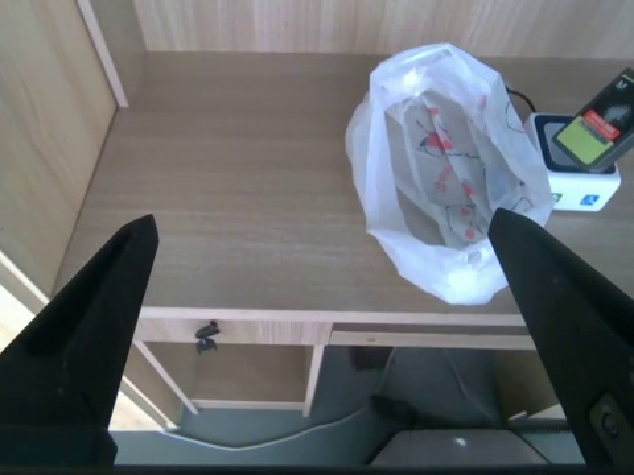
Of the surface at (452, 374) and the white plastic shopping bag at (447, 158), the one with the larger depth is the surface at (452, 374).
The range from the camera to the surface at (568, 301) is 9.9cm.
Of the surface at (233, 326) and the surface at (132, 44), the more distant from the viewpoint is the surface at (132, 44).
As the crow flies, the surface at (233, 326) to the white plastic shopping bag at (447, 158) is 35.4cm.
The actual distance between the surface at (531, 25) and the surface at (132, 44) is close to 60.0cm.
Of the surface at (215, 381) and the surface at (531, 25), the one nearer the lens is the surface at (531, 25).
